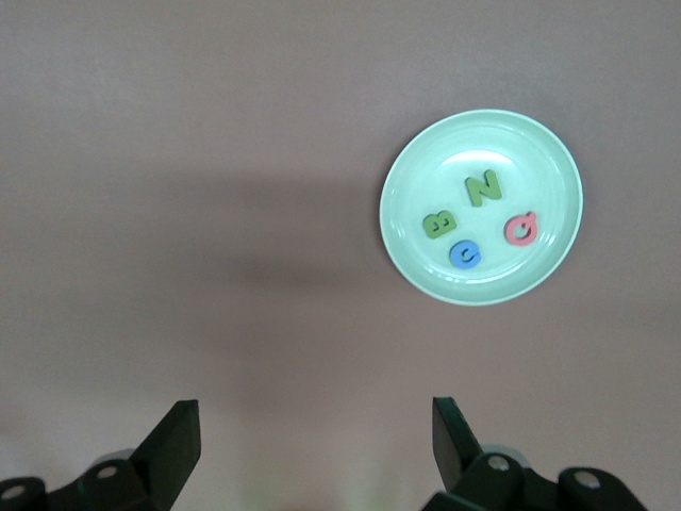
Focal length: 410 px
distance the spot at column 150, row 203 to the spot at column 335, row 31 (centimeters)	27.6
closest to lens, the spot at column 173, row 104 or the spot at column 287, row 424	spot at column 173, row 104
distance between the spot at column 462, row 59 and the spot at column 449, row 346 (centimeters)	31.0
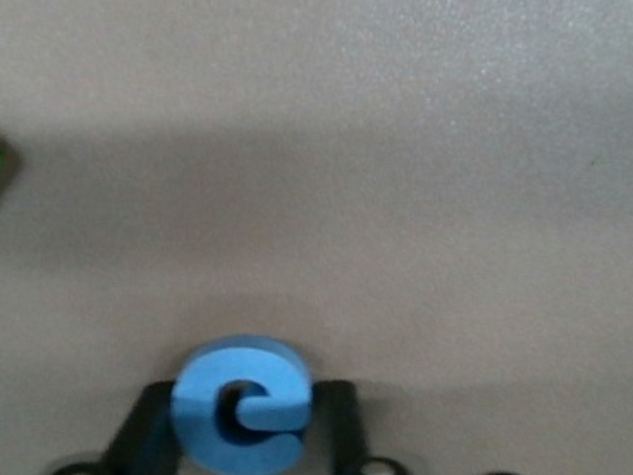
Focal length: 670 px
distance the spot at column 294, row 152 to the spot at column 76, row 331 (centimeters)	6.5
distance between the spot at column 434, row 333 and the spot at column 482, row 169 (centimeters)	3.9
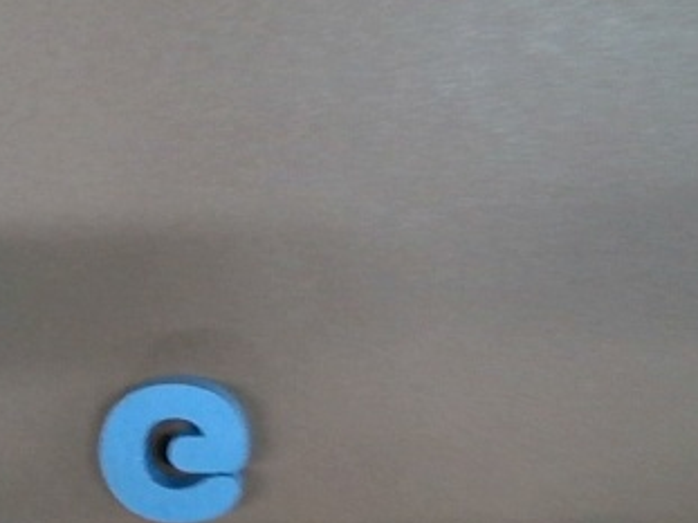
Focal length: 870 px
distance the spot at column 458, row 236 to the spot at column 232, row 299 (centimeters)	5.0
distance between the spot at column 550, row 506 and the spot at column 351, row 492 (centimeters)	4.5
